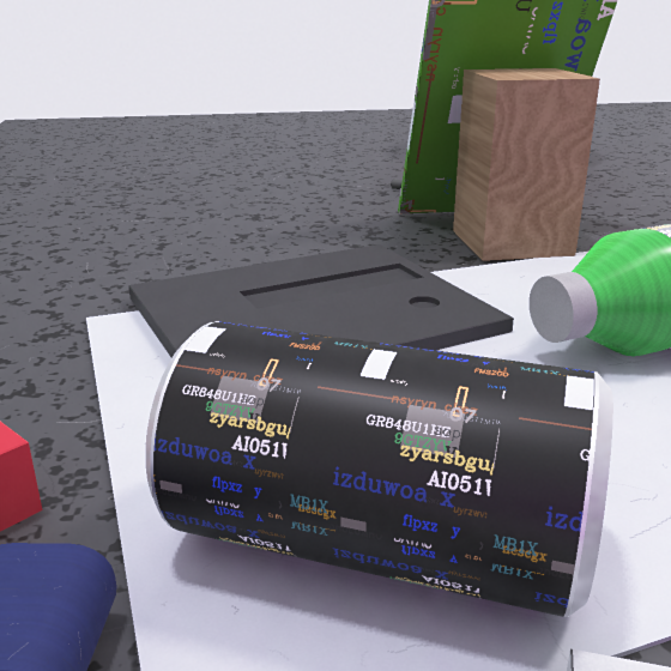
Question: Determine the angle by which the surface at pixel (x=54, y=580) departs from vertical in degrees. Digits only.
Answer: 83

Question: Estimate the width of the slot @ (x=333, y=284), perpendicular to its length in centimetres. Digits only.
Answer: 2.7

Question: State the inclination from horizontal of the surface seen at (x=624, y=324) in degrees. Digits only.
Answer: 79

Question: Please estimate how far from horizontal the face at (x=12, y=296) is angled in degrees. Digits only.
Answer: 0

